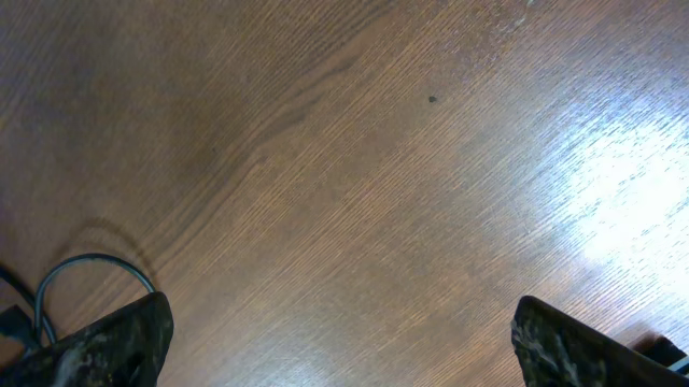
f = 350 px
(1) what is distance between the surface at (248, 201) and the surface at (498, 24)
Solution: Best guess: 22.4 cm.
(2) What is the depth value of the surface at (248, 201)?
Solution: Looks like 28.3 cm.
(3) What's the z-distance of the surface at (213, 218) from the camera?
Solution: About 29.0 cm from the camera.
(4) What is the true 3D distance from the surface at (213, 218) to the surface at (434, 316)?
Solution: It comes to 20.1 cm.
